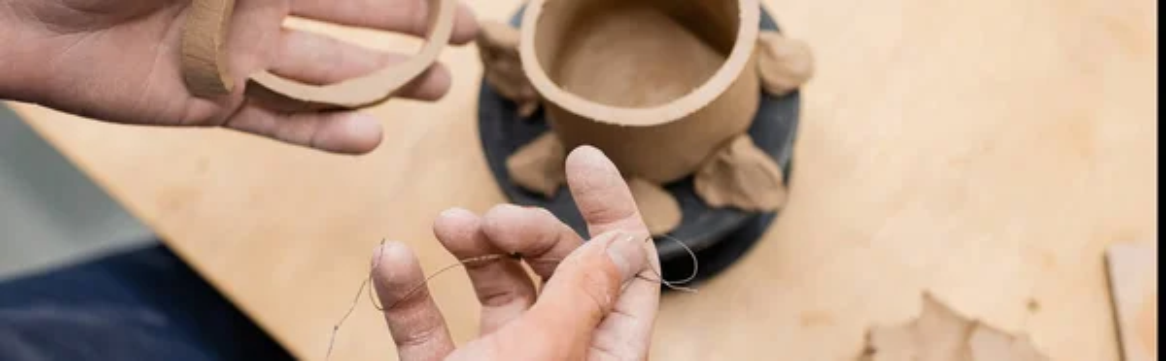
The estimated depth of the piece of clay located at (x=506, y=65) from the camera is 77 cm.
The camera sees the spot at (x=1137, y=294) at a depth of 76 cm.
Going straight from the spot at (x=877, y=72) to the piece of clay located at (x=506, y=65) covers 20 cm.
